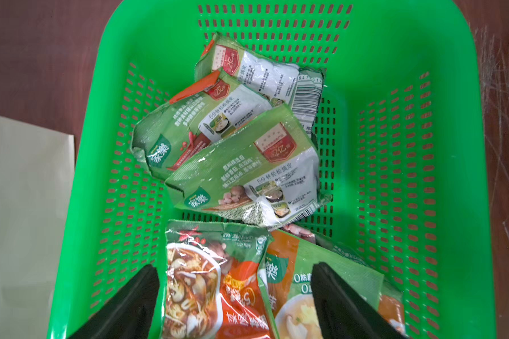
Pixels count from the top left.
(1) Report the horizontal and vertical correction that brings the gripper in line with the green basket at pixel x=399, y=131.
A) right 13 centimetres / up 4 centimetres
B) left 13 centimetres / down 4 centimetres
C) left 13 centimetres / up 4 centimetres
D) right 13 centimetres / down 4 centimetres
Solution: A)
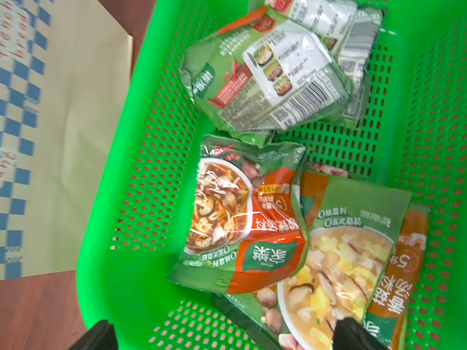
(2) Report the horizontal and vertical correction that brings the gripper in line with the green basket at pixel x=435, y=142.
A) left 16 centimetres / down 3 centimetres
B) left 16 centimetres / up 3 centimetres
C) right 16 centimetres / down 3 centimetres
D) right 16 centimetres / up 3 centimetres
Solution: D)
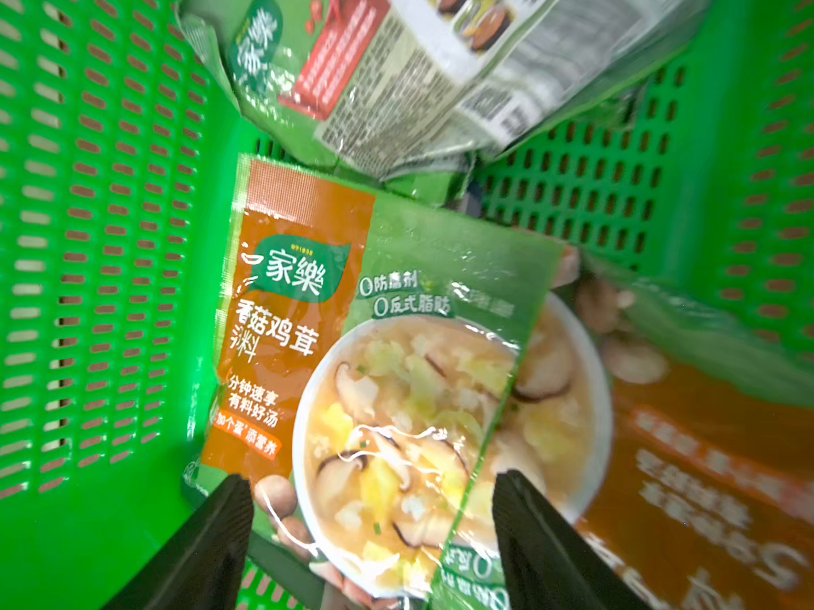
(3) Report the horizontal and vertical correction that brings the gripper in line with the packet at pixel x=383, y=297.
A) right 0 centimetres / up 3 centimetres
B) right 0 centimetres / down 3 centimetres
Solution: A)
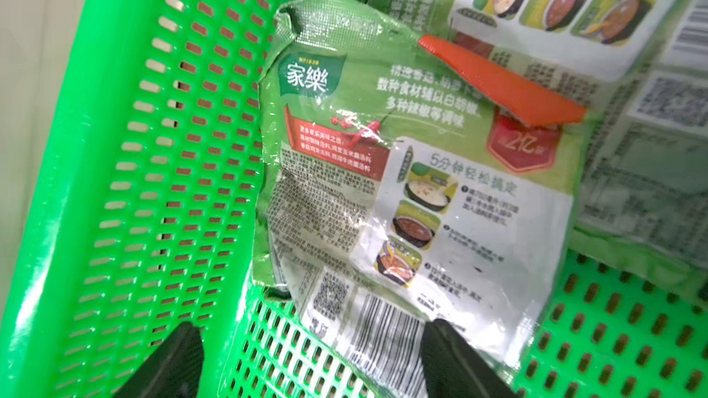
(4) Report the horizontal and vertical correction that brings the gripper in line with the packet at pixel x=417, y=199.
A) right 3 centimetres / up 3 centimetres
B) right 3 centimetres / down 3 centimetres
C) left 3 centimetres / down 3 centimetres
D) left 3 centimetres / up 3 centimetres
Solution: A)
